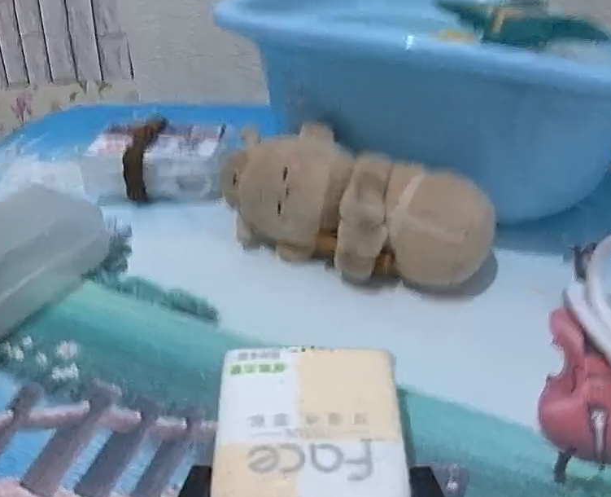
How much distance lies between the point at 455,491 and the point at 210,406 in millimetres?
80

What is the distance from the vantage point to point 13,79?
37.70 inches

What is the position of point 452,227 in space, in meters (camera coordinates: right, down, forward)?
(0.051, -0.008, 0.171)

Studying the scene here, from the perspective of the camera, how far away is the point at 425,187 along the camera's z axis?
17.8 centimetres

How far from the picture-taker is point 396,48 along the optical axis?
15.3 centimetres

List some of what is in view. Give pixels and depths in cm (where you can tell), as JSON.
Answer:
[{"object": "tan plush toy", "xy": [367, 218], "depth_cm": 17.7}, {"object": "white plastic hanger", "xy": [598, 323]}]

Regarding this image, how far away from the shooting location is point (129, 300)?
19.6 cm

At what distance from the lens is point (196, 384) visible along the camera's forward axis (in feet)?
0.52

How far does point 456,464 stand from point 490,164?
11.9 centimetres

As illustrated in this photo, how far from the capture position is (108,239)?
215mm

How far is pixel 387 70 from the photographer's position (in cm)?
17.1

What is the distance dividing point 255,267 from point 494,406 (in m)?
0.11

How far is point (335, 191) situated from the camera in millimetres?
184

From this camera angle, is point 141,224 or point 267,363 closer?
point 267,363

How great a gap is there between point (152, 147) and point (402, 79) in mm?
139

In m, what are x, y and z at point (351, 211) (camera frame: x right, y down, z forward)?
(0.016, -0.013, 0.177)

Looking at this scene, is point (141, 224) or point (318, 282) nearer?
point (318, 282)

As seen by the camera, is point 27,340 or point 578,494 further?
point 27,340
